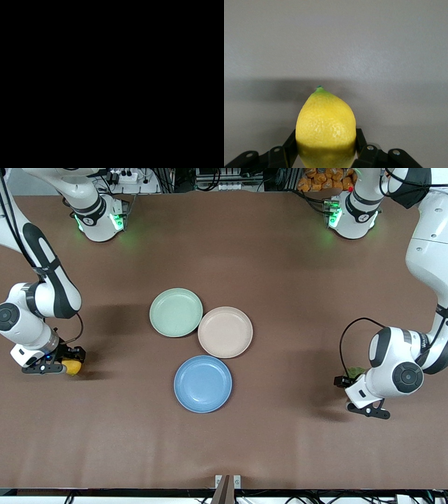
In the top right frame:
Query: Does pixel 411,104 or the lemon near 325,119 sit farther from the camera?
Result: pixel 411,104
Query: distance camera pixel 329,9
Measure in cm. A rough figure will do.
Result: 16 cm
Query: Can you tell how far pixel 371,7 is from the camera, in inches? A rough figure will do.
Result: 6 in
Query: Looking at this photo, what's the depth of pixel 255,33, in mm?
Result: 165 mm
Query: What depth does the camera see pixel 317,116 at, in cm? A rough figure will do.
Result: 12 cm
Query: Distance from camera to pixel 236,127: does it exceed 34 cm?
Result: no
